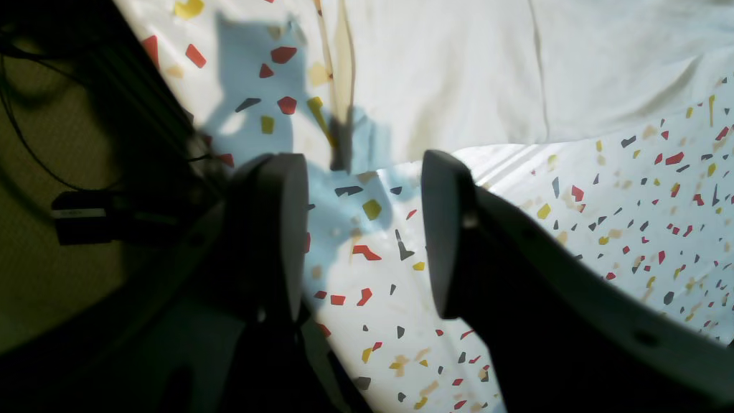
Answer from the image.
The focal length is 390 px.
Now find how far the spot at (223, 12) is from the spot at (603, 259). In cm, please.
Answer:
34.1 centimeters
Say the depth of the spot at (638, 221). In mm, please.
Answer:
341 millimeters
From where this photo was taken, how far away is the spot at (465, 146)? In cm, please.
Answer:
23.6 centimeters
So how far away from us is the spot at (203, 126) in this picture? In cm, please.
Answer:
18.6 centimeters
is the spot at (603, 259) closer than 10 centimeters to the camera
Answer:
nope
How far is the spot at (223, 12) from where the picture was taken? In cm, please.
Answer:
17.0 centimeters
